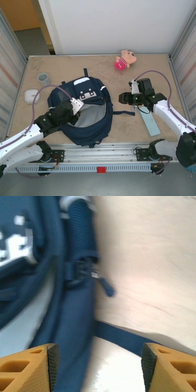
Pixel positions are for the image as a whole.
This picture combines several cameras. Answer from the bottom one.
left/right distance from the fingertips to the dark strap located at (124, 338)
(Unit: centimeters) 3.1 centimeters right to line up with the dark strap located at (124, 338).
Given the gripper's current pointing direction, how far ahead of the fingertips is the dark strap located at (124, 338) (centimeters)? About 9.7 centimeters, forward only.
